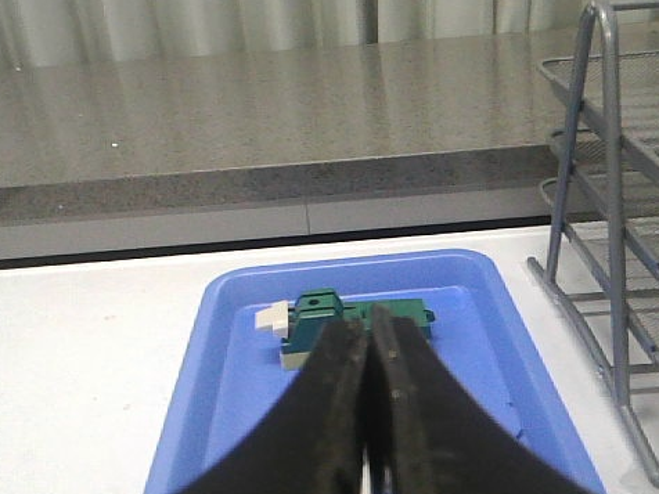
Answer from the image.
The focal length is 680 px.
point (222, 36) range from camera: 48.7 in
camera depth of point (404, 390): 3.5 in
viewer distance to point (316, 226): 29.9 in
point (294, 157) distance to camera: 29.0 in
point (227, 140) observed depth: 31.7 in
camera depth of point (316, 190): 28.8 in
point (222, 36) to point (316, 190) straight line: 24.7 in
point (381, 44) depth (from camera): 48.1 in
